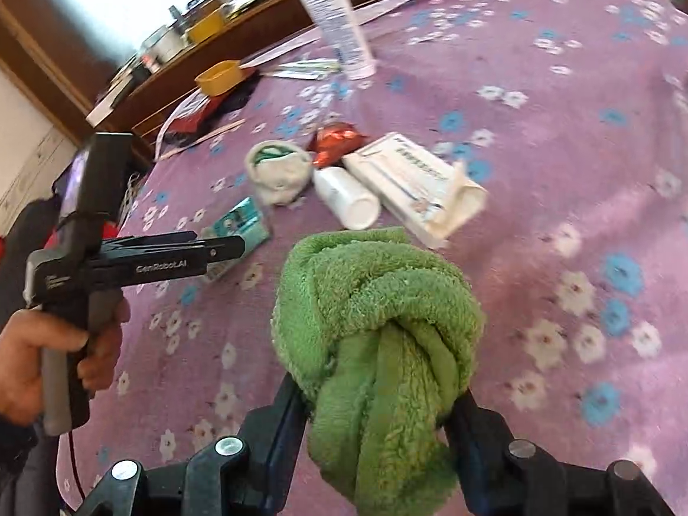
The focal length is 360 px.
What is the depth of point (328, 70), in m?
0.445
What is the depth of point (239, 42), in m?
0.744
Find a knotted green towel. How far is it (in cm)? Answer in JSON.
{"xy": [378, 312], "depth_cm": 10.0}
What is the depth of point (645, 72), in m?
0.236
